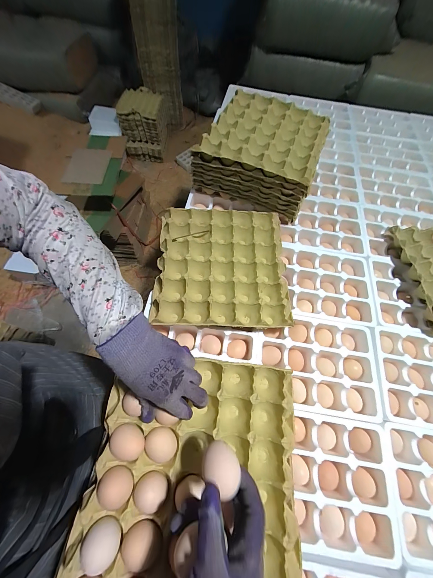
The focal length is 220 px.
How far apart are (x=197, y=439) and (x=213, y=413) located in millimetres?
47

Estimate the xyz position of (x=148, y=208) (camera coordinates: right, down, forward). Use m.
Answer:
(-0.471, -0.558, 1.527)

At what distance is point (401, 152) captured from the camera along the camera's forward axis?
2.517 ft

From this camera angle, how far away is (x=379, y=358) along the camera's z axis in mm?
453

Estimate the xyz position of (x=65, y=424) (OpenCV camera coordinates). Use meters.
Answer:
(-0.205, 0.183, 0.299)

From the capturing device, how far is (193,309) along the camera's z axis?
0.456 meters

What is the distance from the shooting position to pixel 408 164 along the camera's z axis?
0.743 metres

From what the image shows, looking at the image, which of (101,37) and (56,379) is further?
(101,37)

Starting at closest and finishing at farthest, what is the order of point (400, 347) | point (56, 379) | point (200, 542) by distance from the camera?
1. point (200, 542)
2. point (56, 379)
3. point (400, 347)

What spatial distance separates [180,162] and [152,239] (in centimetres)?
67.7

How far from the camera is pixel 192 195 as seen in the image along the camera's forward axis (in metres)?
0.617

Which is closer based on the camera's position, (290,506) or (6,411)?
(6,411)

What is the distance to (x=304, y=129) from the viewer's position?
1.806 feet

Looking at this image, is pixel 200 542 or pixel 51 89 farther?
pixel 51 89

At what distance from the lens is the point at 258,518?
0.215m

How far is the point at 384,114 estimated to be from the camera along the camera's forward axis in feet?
2.848

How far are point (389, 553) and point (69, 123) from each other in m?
2.482

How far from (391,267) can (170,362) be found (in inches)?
23.48

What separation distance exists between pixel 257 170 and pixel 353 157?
472 mm

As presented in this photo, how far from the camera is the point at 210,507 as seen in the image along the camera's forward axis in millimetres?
202

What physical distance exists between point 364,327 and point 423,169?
0.665m

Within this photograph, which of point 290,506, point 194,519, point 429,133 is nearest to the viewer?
point 194,519

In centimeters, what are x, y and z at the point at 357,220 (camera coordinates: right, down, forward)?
(39.1, -19.0, 61.2)
